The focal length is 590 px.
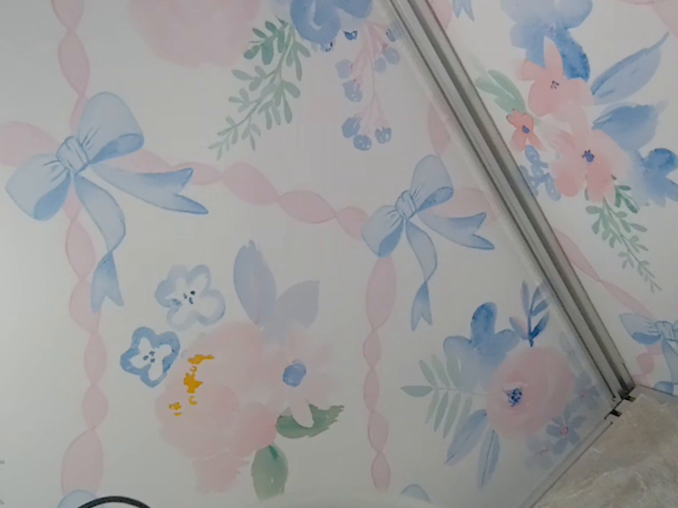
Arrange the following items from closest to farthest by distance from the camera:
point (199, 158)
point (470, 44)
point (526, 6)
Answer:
1. point (526, 6)
2. point (199, 158)
3. point (470, 44)

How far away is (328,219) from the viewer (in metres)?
0.702

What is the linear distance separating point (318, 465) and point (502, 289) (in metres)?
0.329

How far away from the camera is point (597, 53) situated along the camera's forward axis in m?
0.559

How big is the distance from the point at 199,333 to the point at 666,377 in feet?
1.977

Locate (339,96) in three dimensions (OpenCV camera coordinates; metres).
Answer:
(0.000, -0.169, 0.703)

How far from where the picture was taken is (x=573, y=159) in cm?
66.7

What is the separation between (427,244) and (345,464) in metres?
0.281

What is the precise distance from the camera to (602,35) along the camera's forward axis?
543mm

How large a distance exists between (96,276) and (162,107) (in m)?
0.177

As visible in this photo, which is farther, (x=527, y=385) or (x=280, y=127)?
(x=527, y=385)

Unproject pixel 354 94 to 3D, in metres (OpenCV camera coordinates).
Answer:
(0.019, -0.173, 0.710)

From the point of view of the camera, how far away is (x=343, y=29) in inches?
27.65

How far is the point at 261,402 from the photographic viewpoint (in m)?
0.682

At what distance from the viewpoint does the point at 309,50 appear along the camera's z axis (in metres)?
0.689

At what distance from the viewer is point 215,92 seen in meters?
0.651

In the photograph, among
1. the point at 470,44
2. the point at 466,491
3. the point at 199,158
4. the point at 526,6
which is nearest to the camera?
the point at 526,6

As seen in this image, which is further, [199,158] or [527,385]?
[527,385]

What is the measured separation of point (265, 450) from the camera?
2.248 ft

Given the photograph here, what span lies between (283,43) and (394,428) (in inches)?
17.93

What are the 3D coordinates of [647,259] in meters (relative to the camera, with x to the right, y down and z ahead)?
(0.353, 0.008, 0.659)

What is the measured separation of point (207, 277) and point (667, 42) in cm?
48.7

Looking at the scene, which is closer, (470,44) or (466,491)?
(470,44)
